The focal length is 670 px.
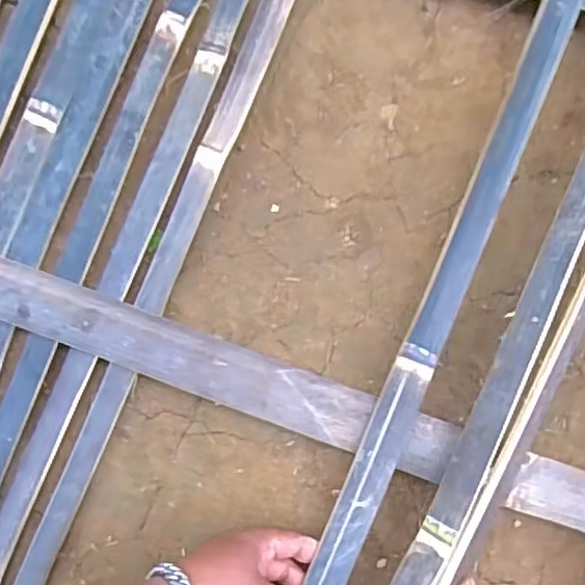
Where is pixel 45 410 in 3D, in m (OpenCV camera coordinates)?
(-0.208, 0.102, 0.546)

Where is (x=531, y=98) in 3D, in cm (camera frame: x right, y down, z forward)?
(18.3, -14.0, 58.7)

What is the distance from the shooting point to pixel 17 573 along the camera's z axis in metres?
0.508

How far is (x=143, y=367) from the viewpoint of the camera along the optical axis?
545 millimetres

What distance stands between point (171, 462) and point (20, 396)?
14.0cm

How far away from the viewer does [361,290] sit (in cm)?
58.5

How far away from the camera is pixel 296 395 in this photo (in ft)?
1.741

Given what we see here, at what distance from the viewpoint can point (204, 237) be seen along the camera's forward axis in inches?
23.87

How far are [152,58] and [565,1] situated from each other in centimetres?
33.7

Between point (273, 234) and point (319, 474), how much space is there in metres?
0.210

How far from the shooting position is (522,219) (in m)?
0.604

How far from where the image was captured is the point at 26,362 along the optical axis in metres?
0.557

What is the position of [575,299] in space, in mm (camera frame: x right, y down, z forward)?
(209, 13, 527)

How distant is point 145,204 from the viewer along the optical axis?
1.968 feet

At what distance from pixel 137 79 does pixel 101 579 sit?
0.428m

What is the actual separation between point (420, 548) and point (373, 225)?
10.79 inches

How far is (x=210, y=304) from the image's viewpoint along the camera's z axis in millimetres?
584

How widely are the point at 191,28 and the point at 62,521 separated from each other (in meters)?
0.435
